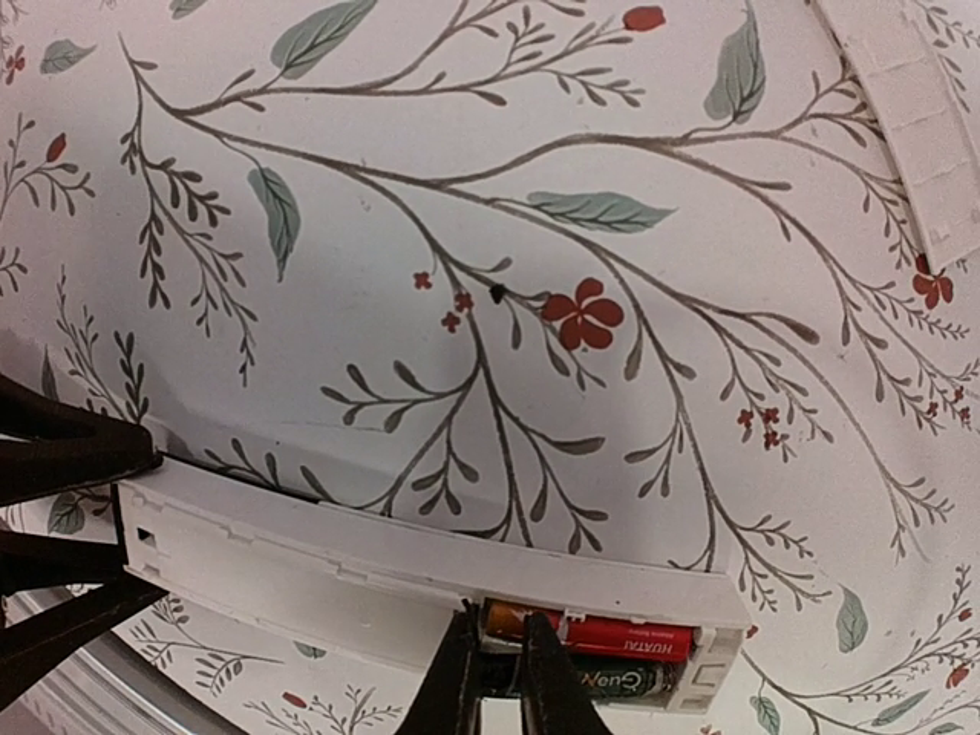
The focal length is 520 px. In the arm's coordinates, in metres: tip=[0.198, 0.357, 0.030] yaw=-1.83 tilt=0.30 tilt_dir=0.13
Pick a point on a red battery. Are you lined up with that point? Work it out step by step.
Red battery: pixel (601, 636)
Spot straight below the gripper: (499, 631)
Error right in the image ≈ 0.020 m
Error up in the image ≈ -0.001 m
Image right, in the arm's axes = (cos(yaw), sin(yaw)) = (cos(-1.83), sin(-1.83)) = (-0.256, -0.967)
Image up, in the arm's axes = (-sin(yaw), cos(yaw)) = (0.967, -0.256)
Move = error right × image right + error up × image up = 0.020 × (-0.256, -0.967) + (-0.001) × (0.967, -0.256) = (-0.006, -0.019) m
New position = tip + move = (0.198, 0.357) + (-0.006, -0.019) = (0.192, 0.338) m
Length of the move = √((-0.006)² + (-0.019)²) = 0.01992 m
Lined up (within 0.02 m)? 0.01992 < 0.02, so yes
